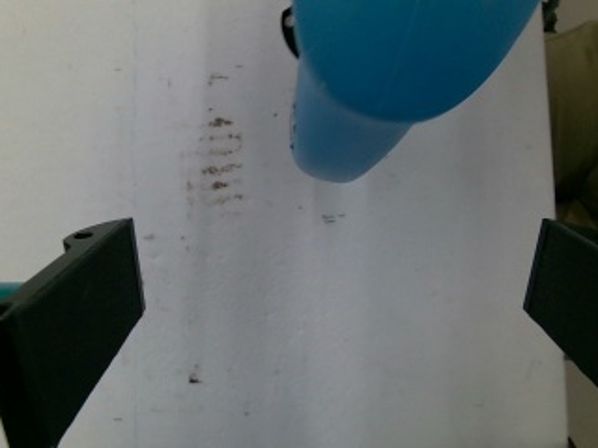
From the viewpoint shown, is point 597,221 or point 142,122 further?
point 597,221

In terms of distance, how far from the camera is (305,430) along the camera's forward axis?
0.907ft

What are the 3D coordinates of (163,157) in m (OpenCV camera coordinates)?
(-0.096, -0.047, 0.288)

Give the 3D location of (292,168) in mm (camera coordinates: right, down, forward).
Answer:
(-5, -39, 289)

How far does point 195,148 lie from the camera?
0.947 feet

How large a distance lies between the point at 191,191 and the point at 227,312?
0.291 feet

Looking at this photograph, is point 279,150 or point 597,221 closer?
point 279,150

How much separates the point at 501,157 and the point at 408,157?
0.224ft

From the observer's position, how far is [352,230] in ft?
0.94

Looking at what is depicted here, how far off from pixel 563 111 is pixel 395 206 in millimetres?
256

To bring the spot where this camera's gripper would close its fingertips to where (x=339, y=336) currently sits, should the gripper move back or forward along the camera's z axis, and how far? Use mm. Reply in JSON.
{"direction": "forward", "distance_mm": 168}

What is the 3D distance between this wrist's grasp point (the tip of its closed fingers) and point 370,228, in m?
0.18

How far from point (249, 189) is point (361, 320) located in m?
0.12

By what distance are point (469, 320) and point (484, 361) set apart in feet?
0.10

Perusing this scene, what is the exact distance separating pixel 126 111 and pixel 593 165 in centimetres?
45.9

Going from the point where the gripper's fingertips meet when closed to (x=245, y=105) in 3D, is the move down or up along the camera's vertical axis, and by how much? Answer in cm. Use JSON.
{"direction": "up", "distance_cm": 9.3}

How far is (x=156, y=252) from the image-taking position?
28.3 centimetres

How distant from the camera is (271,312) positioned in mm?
281

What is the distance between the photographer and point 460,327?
28.4 centimetres

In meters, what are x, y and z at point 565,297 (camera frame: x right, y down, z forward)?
(0.058, 0.016, 0.087)

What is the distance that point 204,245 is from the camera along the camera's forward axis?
0.28 m

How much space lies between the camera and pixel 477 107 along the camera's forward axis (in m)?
0.29

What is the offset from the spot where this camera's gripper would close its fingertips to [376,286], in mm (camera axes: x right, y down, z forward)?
(45, 36, 171)

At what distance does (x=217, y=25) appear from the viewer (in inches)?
11.64
